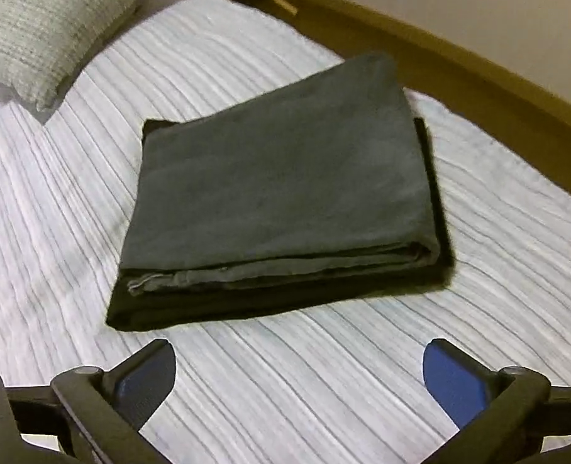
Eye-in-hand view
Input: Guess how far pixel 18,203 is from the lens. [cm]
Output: 60.2 centimetres
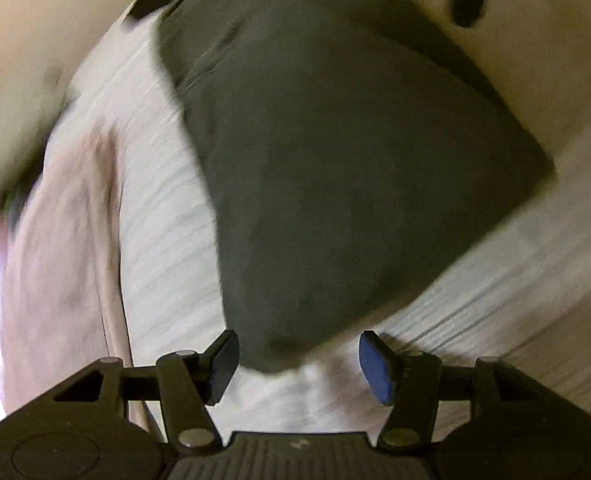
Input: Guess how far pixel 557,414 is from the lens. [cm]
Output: 5.6 centimetres
